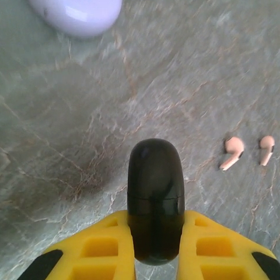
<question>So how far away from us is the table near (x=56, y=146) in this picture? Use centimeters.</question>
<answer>About 11.6 cm from the camera.</answer>
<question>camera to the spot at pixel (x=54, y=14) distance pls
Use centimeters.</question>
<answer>The depth is 10.4 cm.</answer>
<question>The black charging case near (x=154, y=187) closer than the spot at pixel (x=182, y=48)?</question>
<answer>Yes.</answer>
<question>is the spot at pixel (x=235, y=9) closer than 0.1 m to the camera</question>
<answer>No.</answer>
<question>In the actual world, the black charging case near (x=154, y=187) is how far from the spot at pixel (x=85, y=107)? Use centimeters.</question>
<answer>About 7.0 cm.</answer>
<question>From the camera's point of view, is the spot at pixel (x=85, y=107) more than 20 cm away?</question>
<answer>No.</answer>
